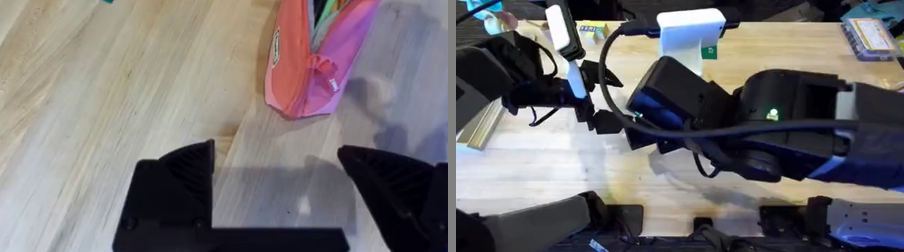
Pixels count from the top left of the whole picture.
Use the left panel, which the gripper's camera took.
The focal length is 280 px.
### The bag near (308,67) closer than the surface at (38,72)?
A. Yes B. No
A

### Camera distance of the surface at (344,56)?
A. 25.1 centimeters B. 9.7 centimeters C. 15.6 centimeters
A

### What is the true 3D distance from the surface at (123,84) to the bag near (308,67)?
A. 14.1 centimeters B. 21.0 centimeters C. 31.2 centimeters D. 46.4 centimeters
B

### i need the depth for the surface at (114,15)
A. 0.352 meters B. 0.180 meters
A

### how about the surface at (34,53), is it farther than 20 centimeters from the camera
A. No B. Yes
B

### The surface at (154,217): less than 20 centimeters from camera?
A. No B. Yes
B

